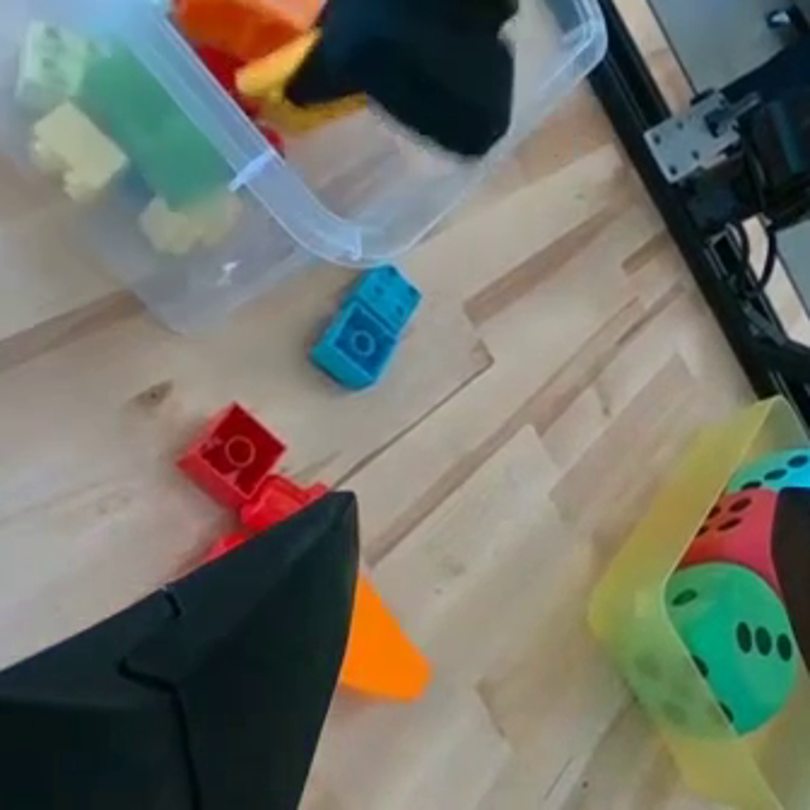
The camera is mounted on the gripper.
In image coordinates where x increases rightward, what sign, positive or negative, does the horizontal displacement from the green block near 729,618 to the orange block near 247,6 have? negative
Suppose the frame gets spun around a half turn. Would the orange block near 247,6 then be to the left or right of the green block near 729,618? right
